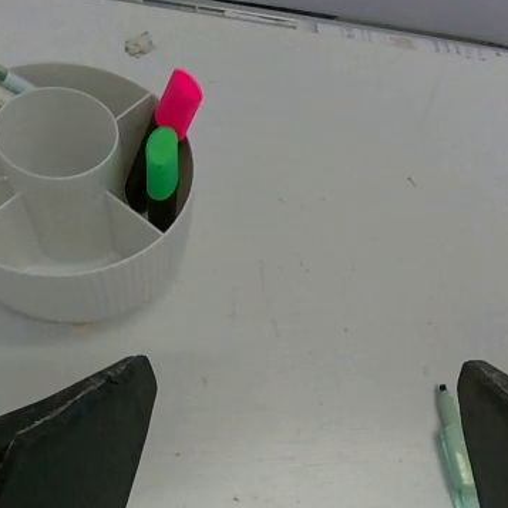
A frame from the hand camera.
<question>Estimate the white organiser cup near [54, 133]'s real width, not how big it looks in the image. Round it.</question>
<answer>approximately 6 cm</answer>
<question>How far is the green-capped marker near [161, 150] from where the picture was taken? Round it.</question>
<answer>approximately 29 cm</answer>
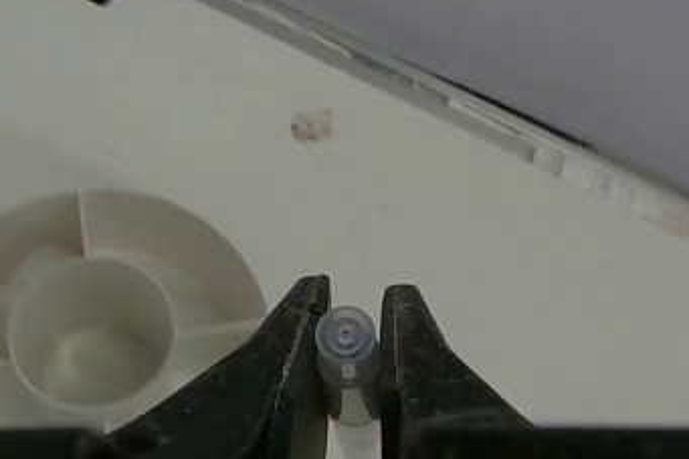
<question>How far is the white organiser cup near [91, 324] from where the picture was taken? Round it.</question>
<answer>approximately 33 cm</answer>
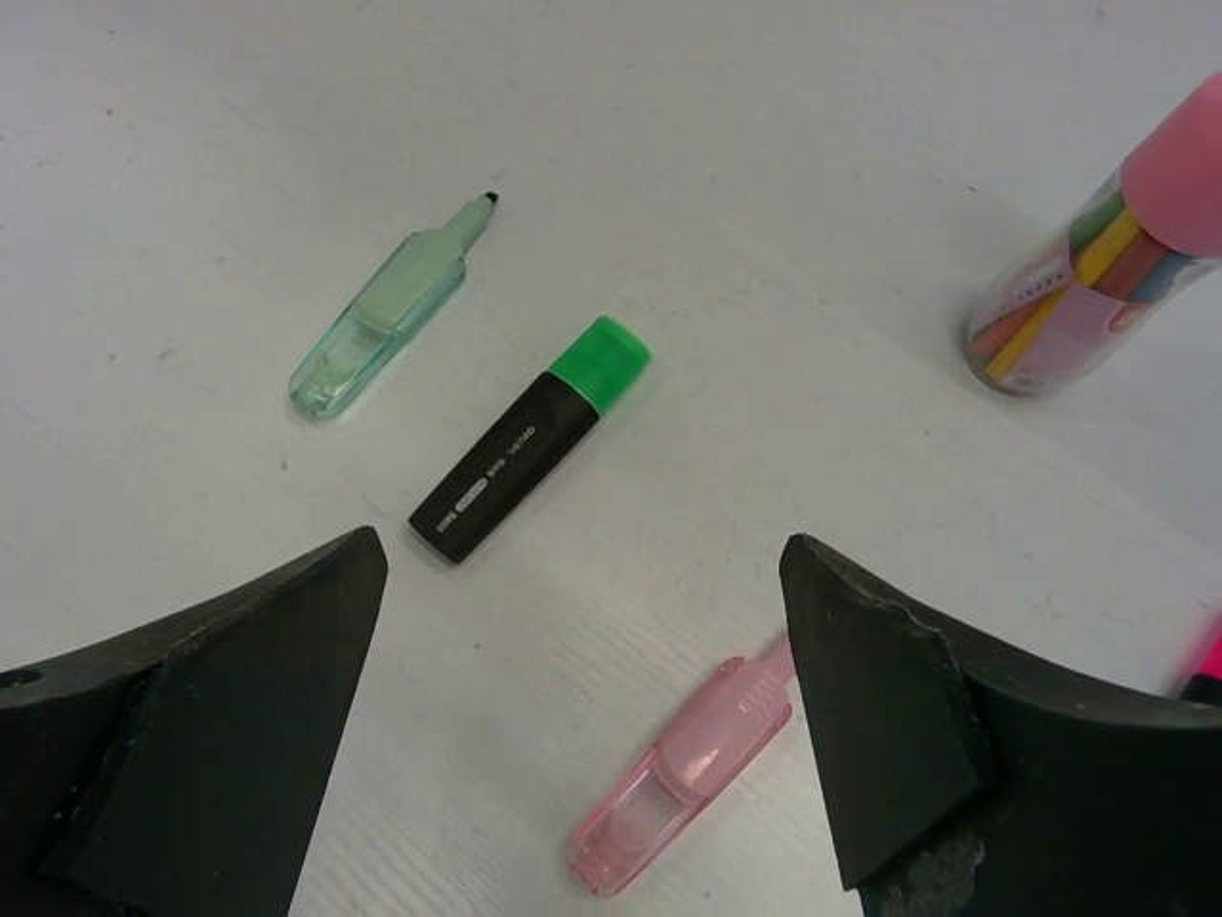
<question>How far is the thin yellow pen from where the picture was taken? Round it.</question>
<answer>approximately 22 cm</answer>
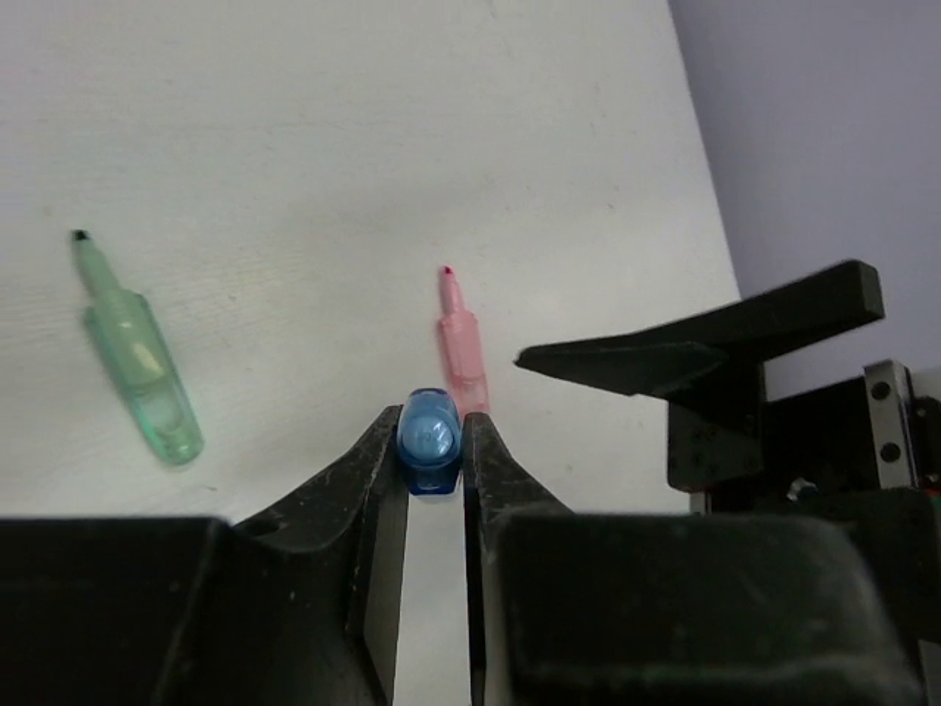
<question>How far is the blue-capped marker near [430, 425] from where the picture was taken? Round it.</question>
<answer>approximately 12 cm</answer>
